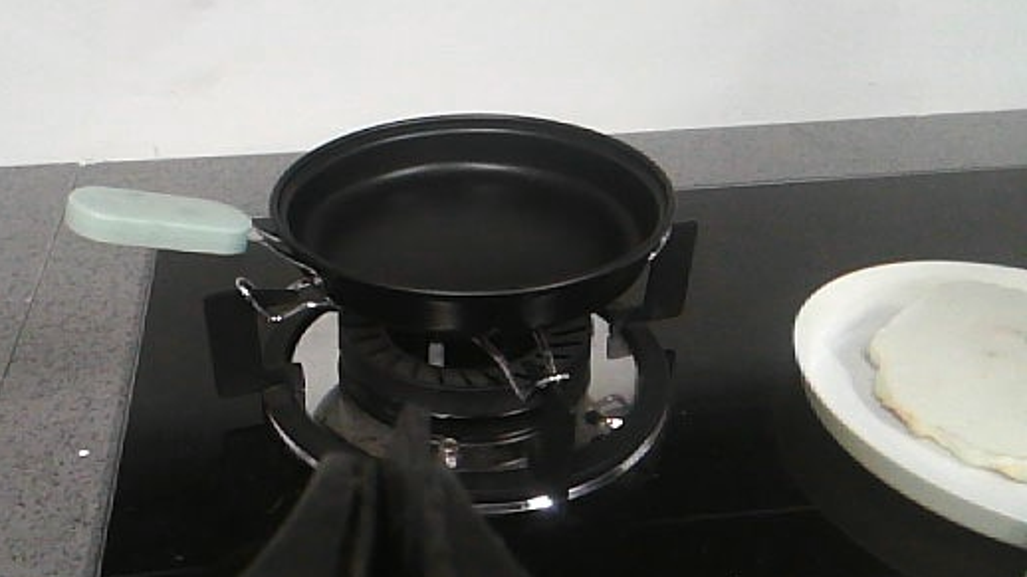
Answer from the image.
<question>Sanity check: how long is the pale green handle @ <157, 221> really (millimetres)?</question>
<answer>roughly 64 millimetres</answer>
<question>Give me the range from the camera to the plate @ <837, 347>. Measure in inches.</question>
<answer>roughly 17.2 inches</answer>
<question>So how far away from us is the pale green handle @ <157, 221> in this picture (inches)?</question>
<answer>roughly 13.3 inches</answer>
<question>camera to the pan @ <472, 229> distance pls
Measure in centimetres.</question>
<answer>roughly 43.5 centimetres</answer>
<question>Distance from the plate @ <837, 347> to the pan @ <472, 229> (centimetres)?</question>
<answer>roughly 17.1 centimetres</answer>
